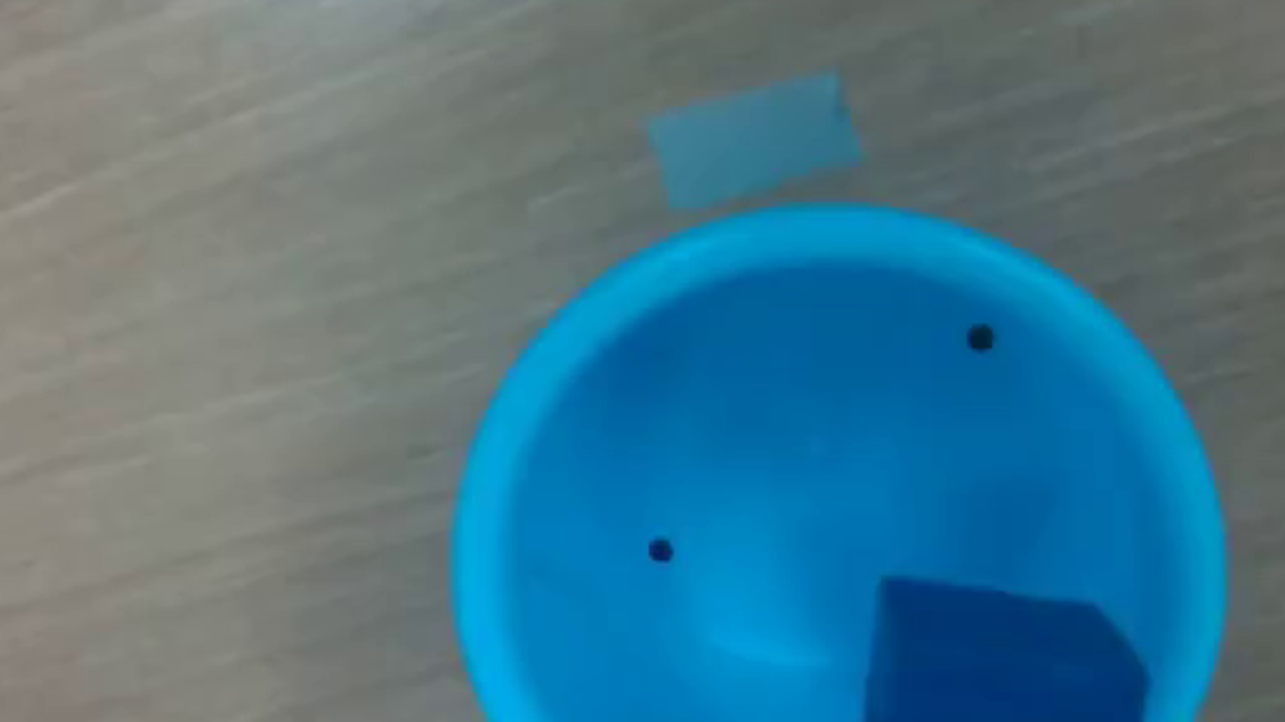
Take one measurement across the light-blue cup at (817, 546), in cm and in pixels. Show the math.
True size ≈ 10.0 cm
Opposite edges: (472, 680), (1181, 406)
Size in the image = √((1181 - 472)² + (680 - 406)²) = 760 px
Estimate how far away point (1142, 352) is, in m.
0.192
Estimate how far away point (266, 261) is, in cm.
27.2
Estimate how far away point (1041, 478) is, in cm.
25.2
